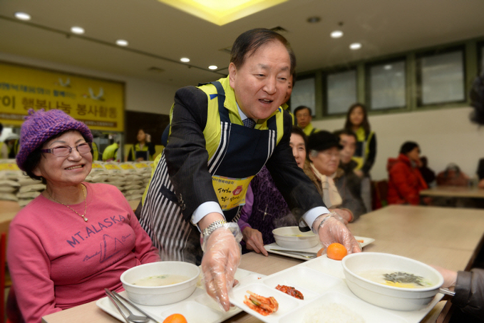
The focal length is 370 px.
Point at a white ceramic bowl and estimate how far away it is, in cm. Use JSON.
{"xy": [386, 291], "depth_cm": 70.4}
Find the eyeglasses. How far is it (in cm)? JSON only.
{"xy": [68, 150], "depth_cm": 93.1}
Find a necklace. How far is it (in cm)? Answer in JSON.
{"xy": [85, 204], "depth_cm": 100.4}
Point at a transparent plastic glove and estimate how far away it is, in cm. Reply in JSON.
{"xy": [221, 262], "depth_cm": 71.8}
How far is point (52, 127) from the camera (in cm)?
90.7
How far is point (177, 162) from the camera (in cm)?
88.3
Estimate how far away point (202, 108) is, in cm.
96.0
